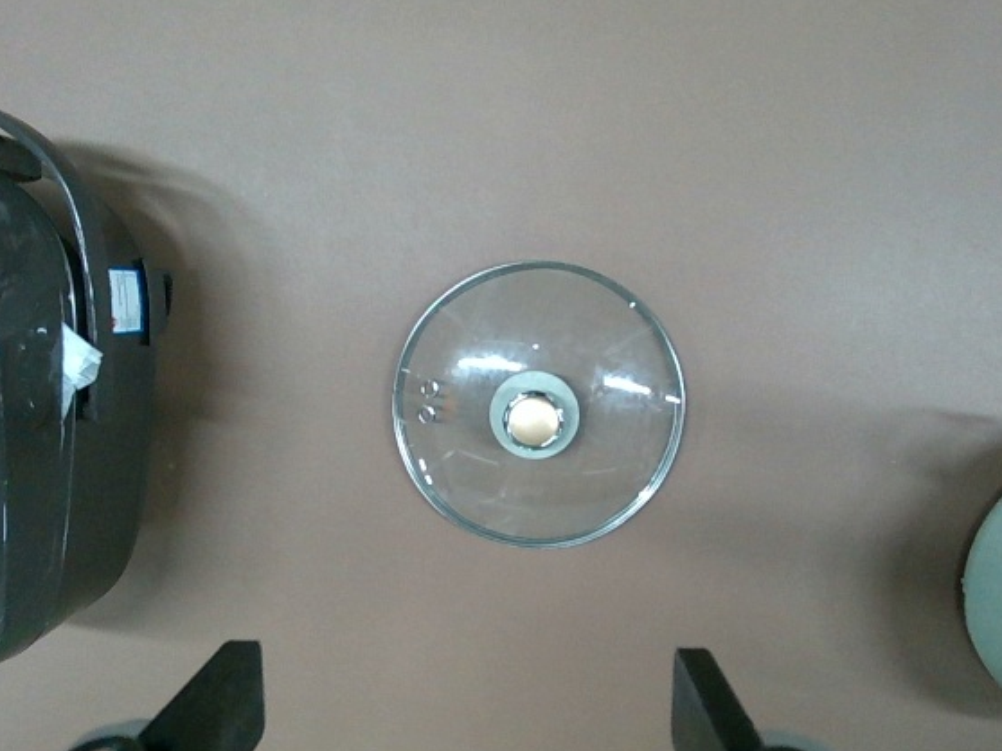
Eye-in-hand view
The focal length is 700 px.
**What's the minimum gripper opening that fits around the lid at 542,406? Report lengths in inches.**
9.4 in

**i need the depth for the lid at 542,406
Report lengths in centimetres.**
52.9 cm

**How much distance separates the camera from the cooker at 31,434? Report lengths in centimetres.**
42.3 cm

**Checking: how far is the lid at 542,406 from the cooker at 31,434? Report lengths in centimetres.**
33.5 cm

